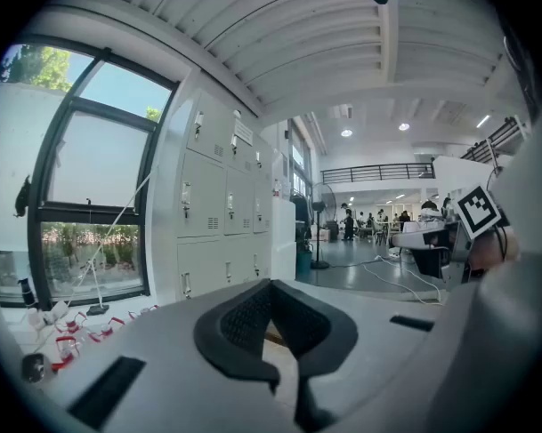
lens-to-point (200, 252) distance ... 0.65 m
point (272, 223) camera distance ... 1.33 m
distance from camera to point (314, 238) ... 4.53 m
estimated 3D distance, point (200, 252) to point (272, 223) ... 0.79 m
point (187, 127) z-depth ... 0.56 m
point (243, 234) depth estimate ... 0.95 m
